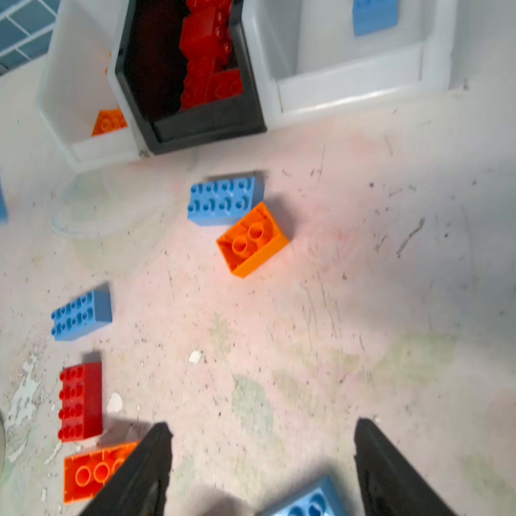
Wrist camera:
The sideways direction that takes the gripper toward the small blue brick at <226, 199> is left.
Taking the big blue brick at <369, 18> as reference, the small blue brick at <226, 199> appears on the left side in the photo.
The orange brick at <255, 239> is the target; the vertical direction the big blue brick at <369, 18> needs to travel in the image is down.
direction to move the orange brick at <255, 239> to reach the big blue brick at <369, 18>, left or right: right
